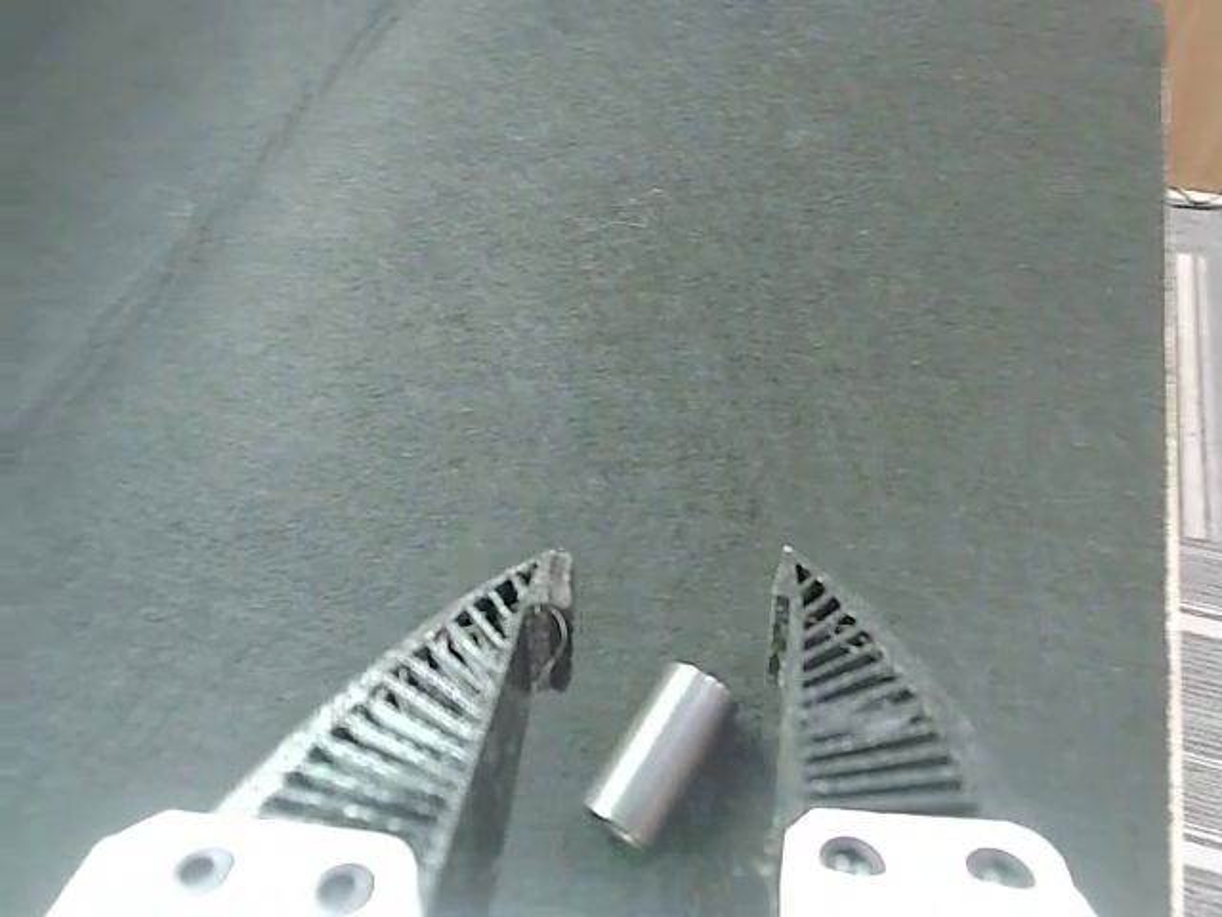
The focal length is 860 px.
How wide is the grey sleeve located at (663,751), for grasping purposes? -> 15mm
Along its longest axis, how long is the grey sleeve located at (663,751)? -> 34mm
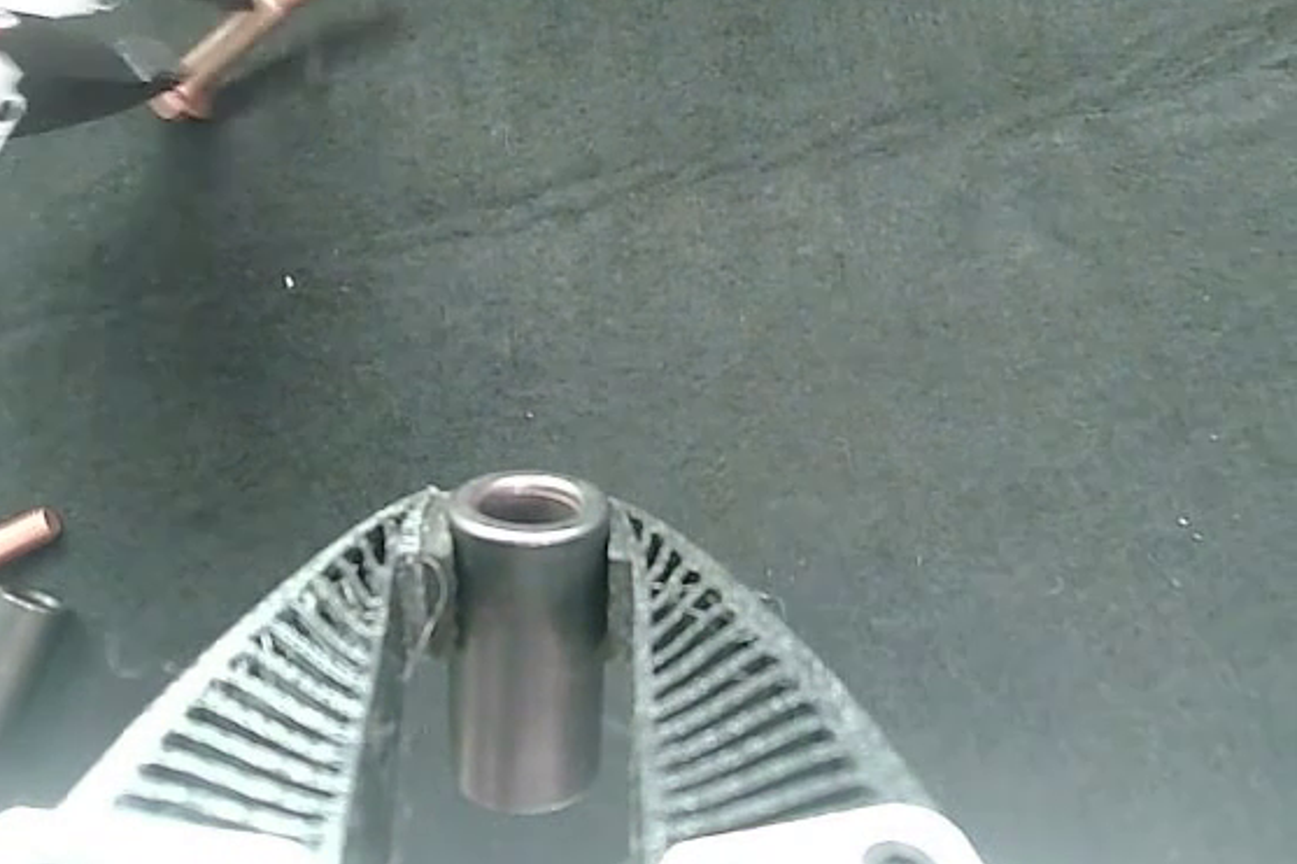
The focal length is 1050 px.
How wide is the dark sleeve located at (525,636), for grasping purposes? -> 18mm
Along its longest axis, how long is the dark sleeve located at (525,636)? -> 42mm
